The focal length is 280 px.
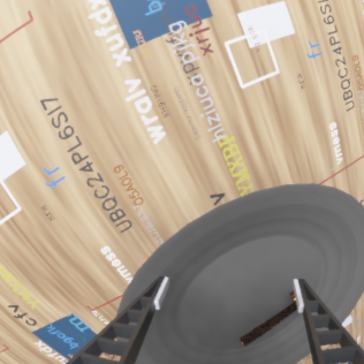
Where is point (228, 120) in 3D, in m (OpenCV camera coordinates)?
(0.026, -0.035, 0.152)

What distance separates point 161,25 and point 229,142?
0.075 m

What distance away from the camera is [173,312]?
188 mm

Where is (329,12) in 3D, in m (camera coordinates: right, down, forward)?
(0.089, -0.111, 0.136)

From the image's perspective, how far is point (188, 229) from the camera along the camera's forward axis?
0.144 m

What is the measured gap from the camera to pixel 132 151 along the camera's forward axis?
5.81 inches

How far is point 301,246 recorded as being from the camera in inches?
7.66

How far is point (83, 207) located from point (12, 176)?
0.151 feet

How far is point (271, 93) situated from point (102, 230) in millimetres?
128

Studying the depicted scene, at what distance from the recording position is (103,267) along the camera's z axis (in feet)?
0.557

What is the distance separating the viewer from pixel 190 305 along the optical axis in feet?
0.629

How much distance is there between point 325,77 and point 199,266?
0.149 metres

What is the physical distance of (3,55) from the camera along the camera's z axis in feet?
0.376

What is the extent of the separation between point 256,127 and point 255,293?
0.425 ft

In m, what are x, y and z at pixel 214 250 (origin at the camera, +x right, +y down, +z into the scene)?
(0.020, 0.044, 0.173)

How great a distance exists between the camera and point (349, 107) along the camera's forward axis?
0.164 metres

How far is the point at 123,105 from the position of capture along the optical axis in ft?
0.453
